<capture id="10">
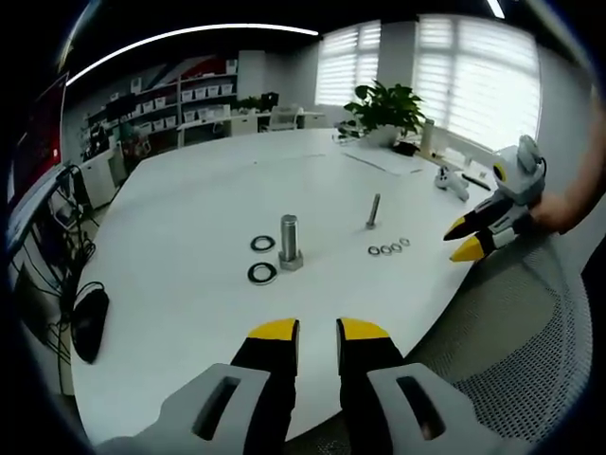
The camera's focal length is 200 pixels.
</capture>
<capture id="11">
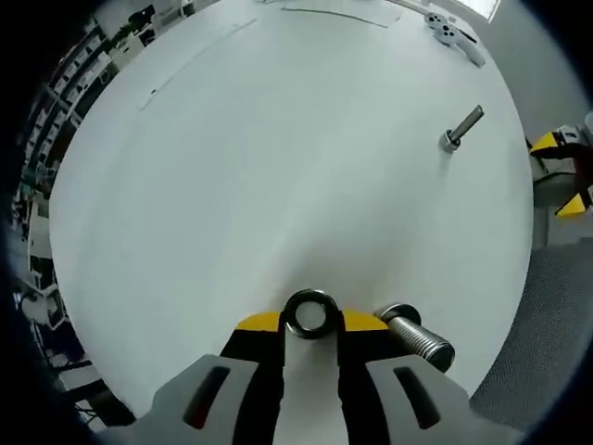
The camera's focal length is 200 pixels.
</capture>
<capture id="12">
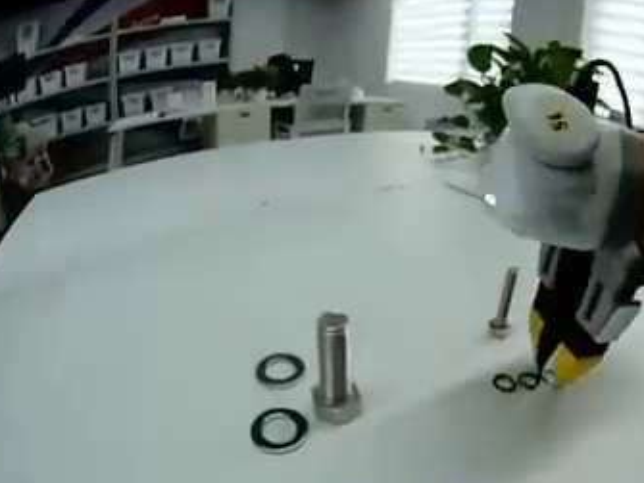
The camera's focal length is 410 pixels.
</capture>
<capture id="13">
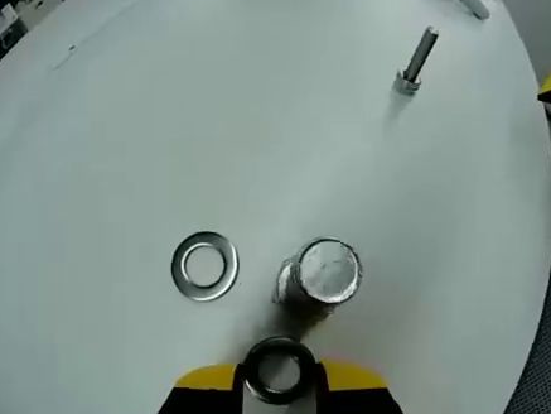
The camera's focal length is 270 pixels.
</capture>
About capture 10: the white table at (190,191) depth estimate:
41.7cm
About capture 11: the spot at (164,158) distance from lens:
15.5cm
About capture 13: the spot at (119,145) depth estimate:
16.6cm
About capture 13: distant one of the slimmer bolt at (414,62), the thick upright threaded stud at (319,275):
the slimmer bolt
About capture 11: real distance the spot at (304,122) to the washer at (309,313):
15.3cm
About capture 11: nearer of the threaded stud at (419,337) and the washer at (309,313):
the threaded stud
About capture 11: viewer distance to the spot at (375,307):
12.5cm
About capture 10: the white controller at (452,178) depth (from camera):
50.9cm
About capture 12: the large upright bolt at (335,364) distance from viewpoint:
22.3cm
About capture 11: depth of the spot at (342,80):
16.5cm
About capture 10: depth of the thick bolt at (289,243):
23.0cm
